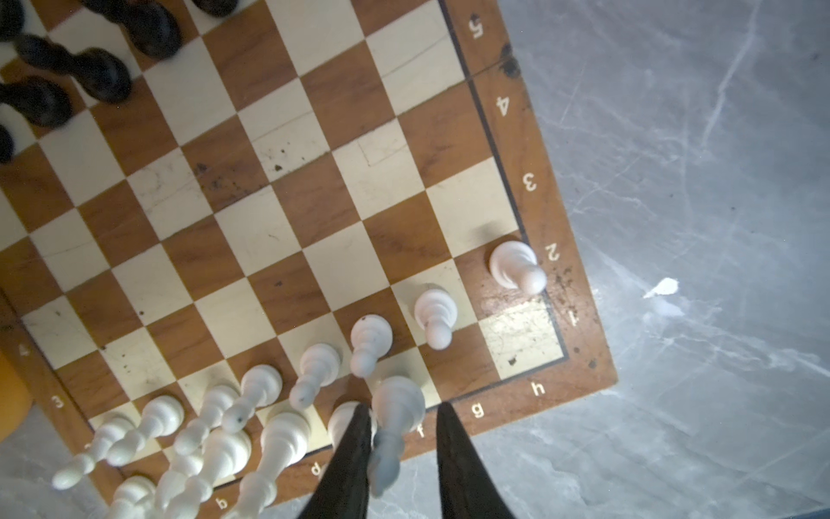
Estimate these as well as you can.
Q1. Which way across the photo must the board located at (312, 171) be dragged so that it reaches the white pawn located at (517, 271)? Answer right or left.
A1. Right.

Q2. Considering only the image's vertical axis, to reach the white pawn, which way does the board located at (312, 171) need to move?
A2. Down.

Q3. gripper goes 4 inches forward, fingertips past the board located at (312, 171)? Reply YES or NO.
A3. YES.

